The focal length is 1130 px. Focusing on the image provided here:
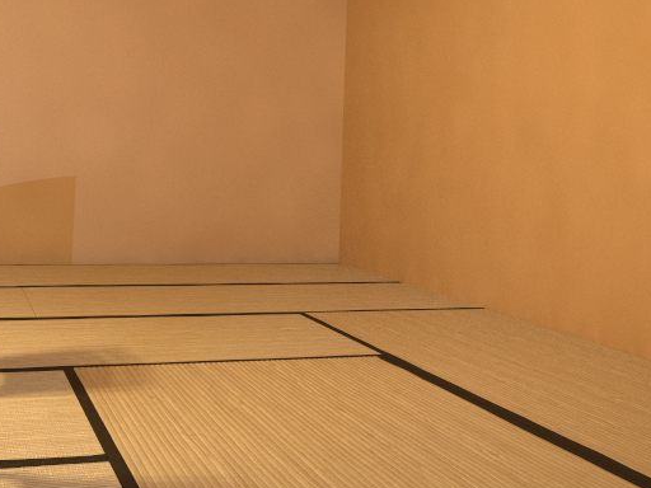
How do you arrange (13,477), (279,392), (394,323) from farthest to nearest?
1. (394,323)
2. (279,392)
3. (13,477)

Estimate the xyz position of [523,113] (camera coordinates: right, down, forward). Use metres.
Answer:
(0.79, -0.52, 4.45)

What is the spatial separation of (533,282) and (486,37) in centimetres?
112

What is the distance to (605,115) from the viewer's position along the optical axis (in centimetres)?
386

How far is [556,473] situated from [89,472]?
0.92 meters

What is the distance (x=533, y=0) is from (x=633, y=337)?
1445mm

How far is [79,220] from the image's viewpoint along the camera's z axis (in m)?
6.15

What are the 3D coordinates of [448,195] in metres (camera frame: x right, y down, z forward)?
(0.56, -0.22, 5.14)

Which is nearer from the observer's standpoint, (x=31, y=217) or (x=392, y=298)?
(x=392, y=298)

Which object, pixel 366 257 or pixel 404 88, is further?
pixel 366 257

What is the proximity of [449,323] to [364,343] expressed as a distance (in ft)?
2.03

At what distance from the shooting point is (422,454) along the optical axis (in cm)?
241

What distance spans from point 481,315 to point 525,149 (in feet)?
2.29

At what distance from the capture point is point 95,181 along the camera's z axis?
20.2 ft

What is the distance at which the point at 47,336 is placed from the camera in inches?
151

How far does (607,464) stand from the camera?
236 centimetres

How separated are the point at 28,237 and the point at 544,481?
4371 mm

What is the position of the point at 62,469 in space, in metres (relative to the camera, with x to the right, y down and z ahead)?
(-0.51, 0.44, 2.26)

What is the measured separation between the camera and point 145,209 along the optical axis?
6.25 meters

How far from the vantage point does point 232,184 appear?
6.39 metres

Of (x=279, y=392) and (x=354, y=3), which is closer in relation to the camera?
(x=279, y=392)

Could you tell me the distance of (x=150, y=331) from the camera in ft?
13.0

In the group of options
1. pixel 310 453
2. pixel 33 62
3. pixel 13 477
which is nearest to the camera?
pixel 13 477
